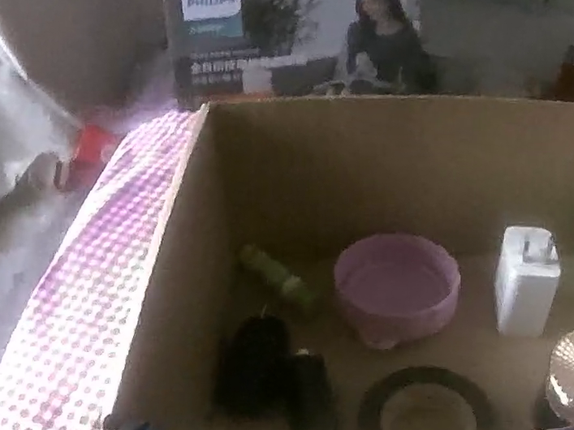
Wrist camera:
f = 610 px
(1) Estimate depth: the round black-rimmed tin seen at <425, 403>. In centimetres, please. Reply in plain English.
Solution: Along the camera's viewing axis, the round black-rimmed tin seen at <425, 403> is 28.5 cm out.
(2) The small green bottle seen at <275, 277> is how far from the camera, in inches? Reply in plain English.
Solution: The depth of the small green bottle seen at <275, 277> is 13.6 in.
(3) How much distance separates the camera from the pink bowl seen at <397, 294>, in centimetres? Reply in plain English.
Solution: The pink bowl seen at <397, 294> sits 33.5 cm from the camera.
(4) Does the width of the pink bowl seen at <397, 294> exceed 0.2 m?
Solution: No.
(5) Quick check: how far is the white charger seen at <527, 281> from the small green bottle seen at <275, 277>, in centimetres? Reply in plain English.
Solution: Going straight from the white charger seen at <527, 281> to the small green bottle seen at <275, 277> covers 14.0 cm.
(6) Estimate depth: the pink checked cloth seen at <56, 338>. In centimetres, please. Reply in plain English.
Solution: Measured from the camera, the pink checked cloth seen at <56, 338> is 32.4 cm away.
